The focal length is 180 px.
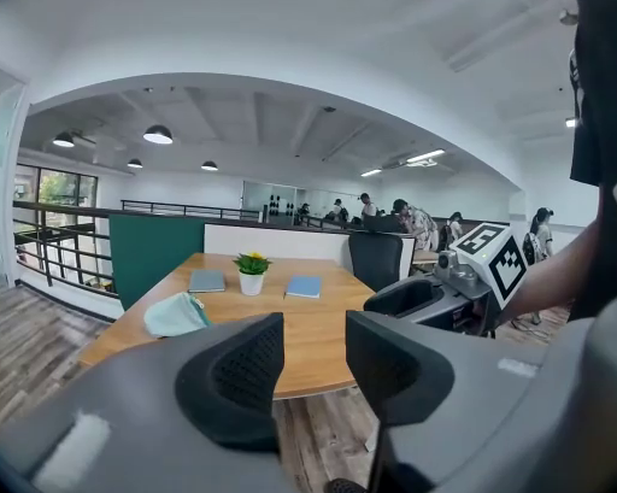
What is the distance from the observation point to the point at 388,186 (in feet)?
17.858

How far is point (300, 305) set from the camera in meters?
0.704

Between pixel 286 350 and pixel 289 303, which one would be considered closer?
pixel 286 350

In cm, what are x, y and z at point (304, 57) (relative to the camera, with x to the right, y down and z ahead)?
(-5.8, -162.3, 107.9)

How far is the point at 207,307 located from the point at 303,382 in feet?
1.365

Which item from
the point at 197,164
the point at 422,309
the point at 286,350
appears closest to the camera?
the point at 422,309

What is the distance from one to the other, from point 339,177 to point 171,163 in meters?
5.446

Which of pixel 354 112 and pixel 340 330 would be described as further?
pixel 354 112

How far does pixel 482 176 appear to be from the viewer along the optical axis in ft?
10.122

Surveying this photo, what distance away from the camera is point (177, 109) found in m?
2.955

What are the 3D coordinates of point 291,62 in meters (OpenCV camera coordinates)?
(-0.168, -1.528, 1.066)

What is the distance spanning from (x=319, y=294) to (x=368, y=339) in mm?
731

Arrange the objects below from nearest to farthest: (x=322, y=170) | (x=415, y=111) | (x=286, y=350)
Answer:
(x=286, y=350), (x=415, y=111), (x=322, y=170)

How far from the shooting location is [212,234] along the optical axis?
1.168m

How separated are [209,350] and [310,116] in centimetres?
471.0

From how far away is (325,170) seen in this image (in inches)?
236.10

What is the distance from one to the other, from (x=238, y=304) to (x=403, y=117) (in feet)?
6.652

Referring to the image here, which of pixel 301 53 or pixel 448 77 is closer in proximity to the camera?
pixel 301 53

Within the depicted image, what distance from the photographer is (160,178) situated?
4556mm

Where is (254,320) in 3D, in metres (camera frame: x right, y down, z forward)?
(-0.032, 0.045, 0.106)

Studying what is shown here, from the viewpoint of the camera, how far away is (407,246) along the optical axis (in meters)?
1.519

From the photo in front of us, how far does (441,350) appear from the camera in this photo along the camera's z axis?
0.058m

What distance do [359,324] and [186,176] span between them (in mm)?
6575
